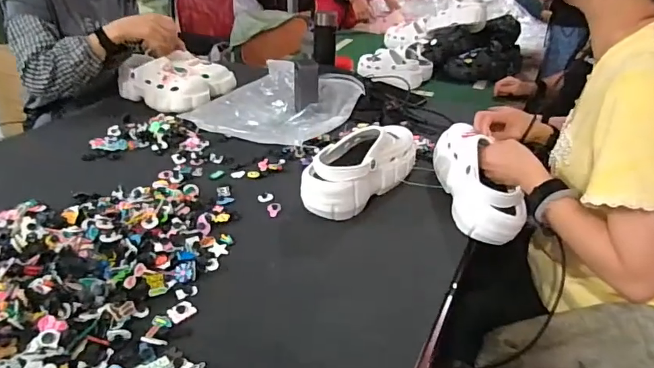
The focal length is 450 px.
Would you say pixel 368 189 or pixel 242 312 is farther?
pixel 368 189

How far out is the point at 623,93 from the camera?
55.5 cm

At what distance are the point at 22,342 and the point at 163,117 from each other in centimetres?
68.6

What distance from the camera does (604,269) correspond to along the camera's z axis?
0.606 metres

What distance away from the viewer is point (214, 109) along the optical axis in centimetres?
108.7

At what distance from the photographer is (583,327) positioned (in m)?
0.698

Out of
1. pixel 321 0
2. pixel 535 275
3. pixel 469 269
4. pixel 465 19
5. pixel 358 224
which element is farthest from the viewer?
pixel 321 0

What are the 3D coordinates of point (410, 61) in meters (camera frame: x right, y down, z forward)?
(0.316, -0.460, 1.715)

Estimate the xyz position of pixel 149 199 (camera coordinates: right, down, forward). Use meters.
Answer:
(-0.291, 0.026, 0.746)

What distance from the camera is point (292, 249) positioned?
684 millimetres

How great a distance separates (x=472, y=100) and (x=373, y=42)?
801 mm

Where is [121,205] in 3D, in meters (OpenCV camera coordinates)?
(-0.319, 0.034, 0.706)

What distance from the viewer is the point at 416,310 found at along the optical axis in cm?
60.3

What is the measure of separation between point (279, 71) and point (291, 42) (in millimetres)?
1230

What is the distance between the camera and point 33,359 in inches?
19.13

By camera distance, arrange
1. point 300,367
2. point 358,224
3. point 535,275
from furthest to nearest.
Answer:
1. point 535,275
2. point 358,224
3. point 300,367

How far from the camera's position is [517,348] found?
26.39 inches

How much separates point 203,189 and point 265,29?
1848mm

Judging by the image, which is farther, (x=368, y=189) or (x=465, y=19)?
(x=465, y=19)

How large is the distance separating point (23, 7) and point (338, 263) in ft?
3.317

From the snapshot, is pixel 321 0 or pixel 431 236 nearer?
pixel 431 236

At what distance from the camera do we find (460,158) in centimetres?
80.0

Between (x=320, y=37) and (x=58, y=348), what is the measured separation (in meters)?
1.027
